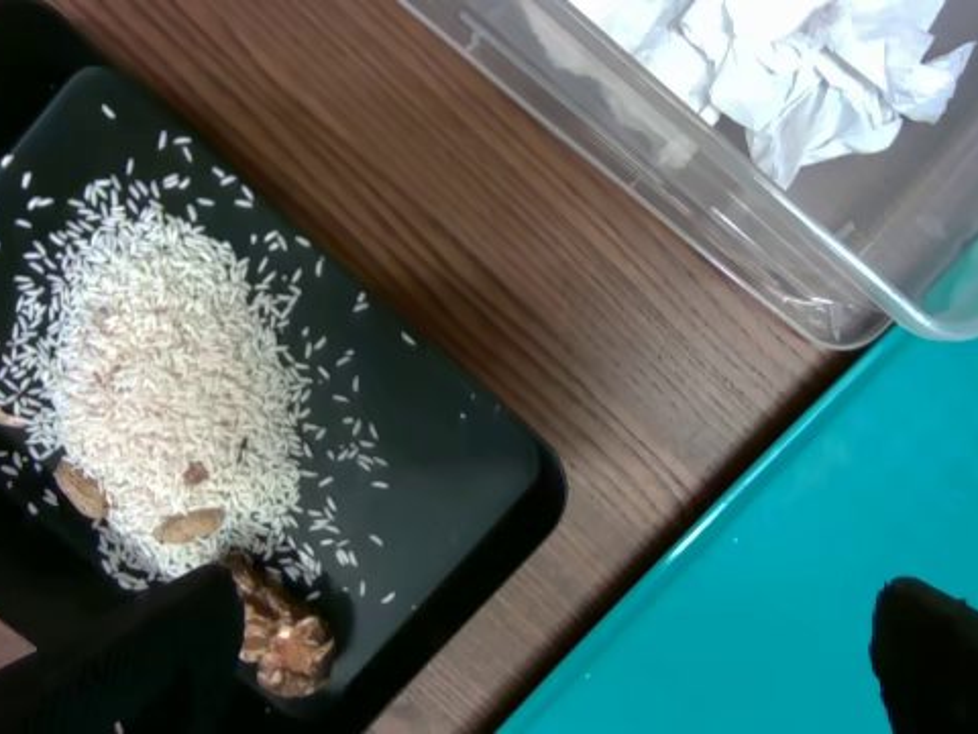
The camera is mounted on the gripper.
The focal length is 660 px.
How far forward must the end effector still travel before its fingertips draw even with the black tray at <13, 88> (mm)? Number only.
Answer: 201
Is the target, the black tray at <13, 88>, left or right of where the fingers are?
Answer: left
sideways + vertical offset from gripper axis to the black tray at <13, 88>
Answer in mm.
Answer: 209 left, then 58 up
